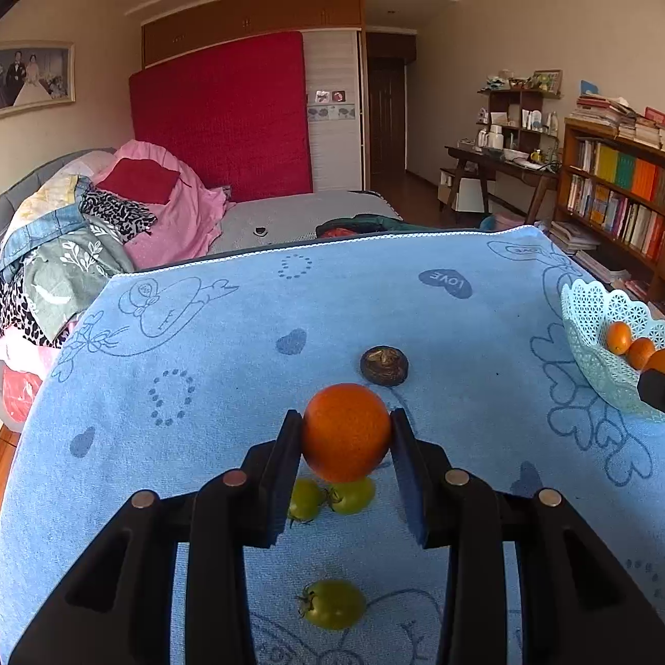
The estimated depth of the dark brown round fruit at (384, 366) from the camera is 262 millimeters.
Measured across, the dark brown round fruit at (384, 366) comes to 41 millimeters.
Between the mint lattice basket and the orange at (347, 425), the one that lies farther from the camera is the mint lattice basket.
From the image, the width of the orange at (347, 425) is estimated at 30 millimeters.
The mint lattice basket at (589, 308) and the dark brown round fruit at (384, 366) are 274 millimeters apart.
